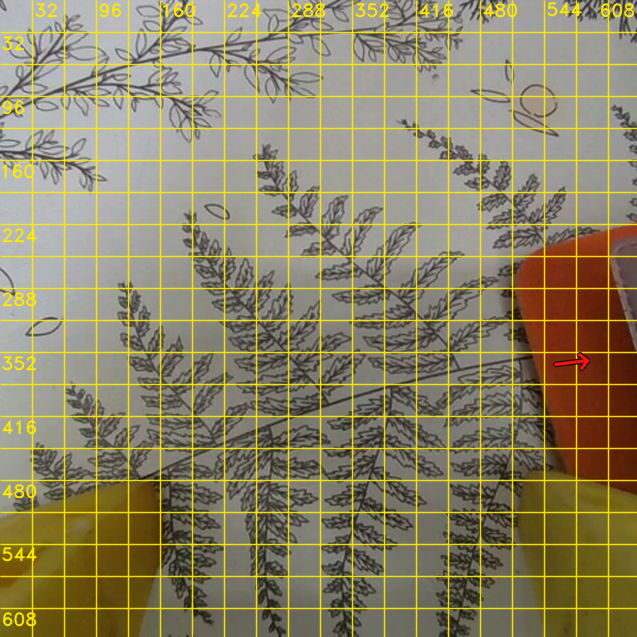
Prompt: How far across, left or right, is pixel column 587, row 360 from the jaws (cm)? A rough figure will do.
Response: Right 4 cm

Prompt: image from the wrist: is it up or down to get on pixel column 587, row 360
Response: Up

